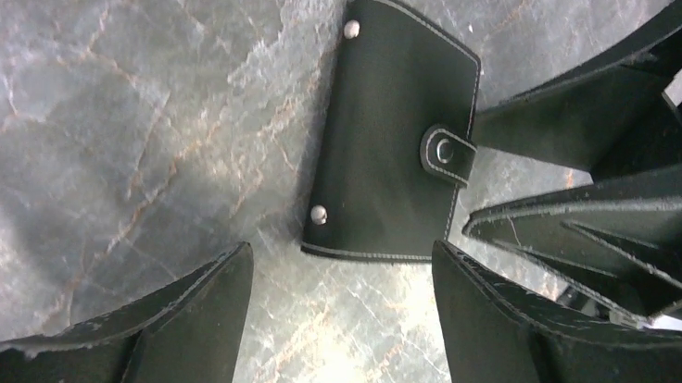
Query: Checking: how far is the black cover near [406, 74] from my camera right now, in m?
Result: It's about 0.166 m away.
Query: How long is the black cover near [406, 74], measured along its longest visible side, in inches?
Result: It's about 4.1 in long.
